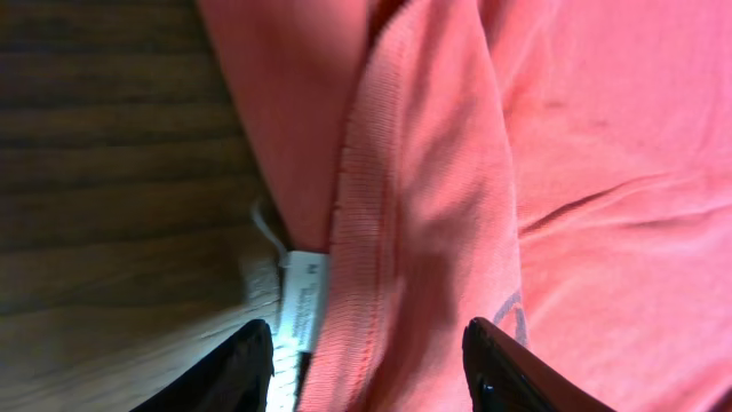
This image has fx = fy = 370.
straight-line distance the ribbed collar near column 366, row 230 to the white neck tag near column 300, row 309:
31 mm
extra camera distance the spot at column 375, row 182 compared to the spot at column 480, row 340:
29 mm
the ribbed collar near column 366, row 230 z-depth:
112 mm
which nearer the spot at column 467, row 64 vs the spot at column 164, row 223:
the spot at column 164, row 223
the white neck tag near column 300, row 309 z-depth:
110 mm
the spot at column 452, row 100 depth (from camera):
118 mm
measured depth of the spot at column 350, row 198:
109 mm
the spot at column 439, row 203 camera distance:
118 mm
